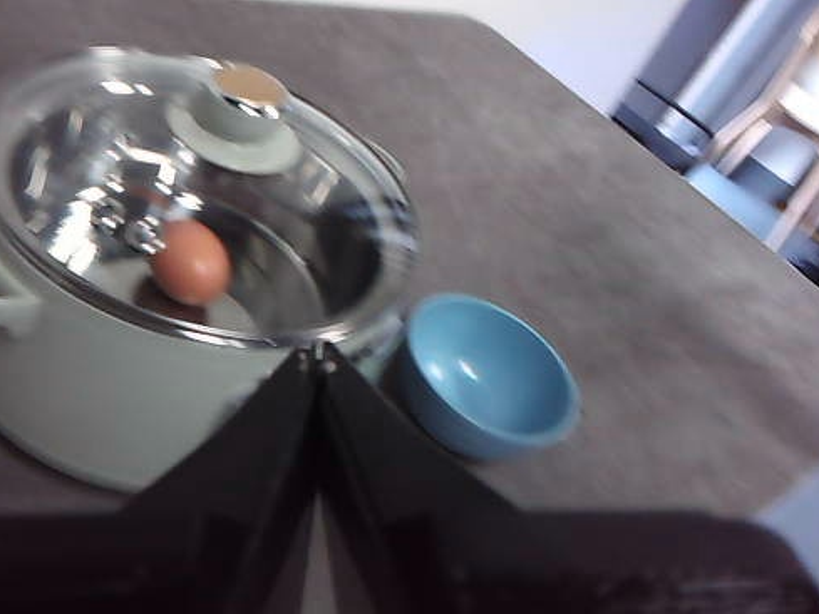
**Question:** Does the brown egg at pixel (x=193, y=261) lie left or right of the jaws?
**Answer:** Left.

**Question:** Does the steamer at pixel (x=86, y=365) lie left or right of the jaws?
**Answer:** Left.

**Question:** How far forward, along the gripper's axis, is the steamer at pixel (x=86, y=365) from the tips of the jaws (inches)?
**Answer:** Approximately 6.6 in.

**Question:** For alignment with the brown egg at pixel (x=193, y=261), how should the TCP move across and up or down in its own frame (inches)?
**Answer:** 2.8 in left; 4.2 in down.

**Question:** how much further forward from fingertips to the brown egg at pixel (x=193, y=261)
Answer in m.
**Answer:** Approximately 0.284 m.

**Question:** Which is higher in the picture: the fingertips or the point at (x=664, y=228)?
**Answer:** The point at (x=664, y=228).

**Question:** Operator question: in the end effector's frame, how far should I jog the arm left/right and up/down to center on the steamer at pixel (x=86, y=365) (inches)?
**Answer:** 3.9 in left; 4.1 in down.

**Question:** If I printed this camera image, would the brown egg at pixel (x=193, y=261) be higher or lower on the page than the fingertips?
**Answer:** Higher.

